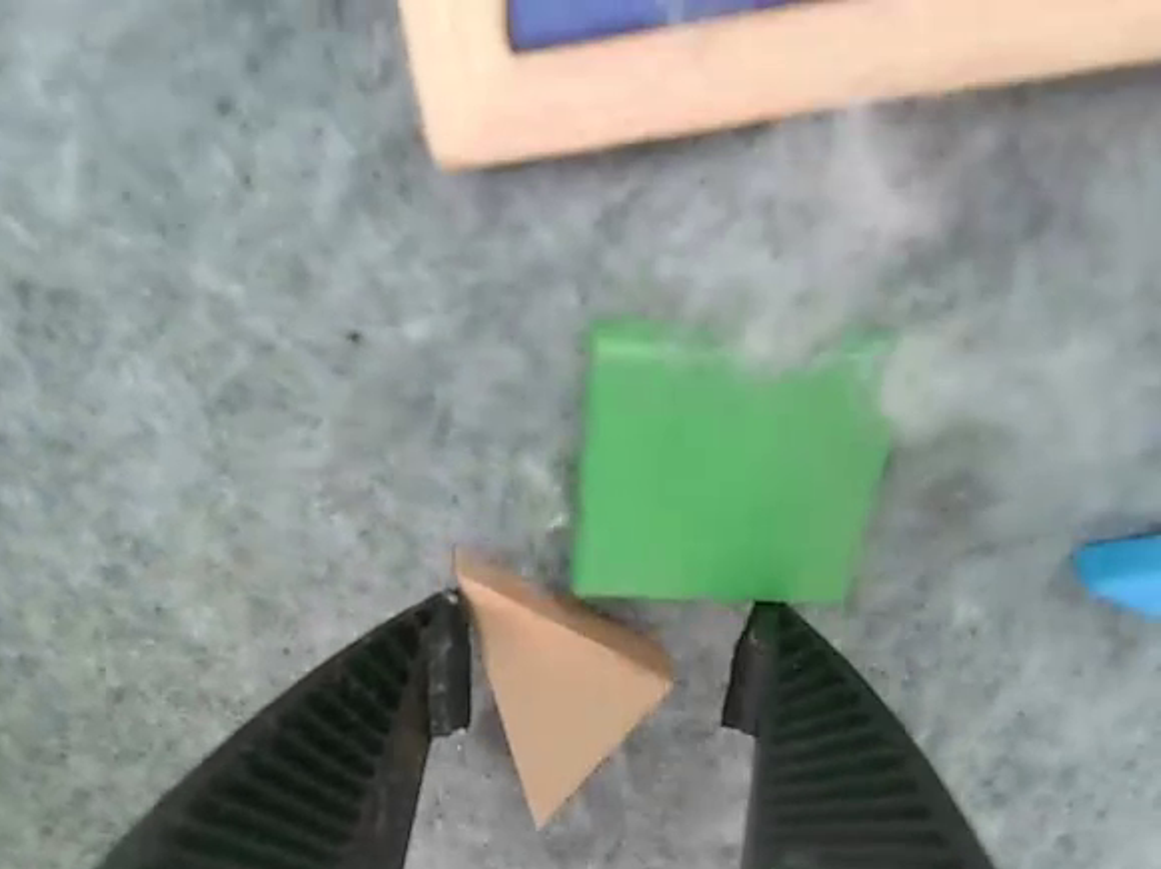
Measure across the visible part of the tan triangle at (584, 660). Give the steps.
Real size ≈ 2.3 cm
Endpoints: (492, 690), (650, 640)
Size in the image = √((650 - 492)² + (690 - 640)²) = 166 px
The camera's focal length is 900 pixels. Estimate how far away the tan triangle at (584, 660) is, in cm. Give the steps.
Distance from the camera = focal length × real size / size in the image = 900 × 2.3 / 166 = 12.5 cm
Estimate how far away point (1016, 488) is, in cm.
11.8
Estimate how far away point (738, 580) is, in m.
0.11
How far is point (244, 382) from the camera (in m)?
0.11
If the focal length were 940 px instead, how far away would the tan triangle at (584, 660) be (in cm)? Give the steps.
Distance from the camera = focal length × real size / size in the image = 940 × 2.3 / 166 = 13.0 cm
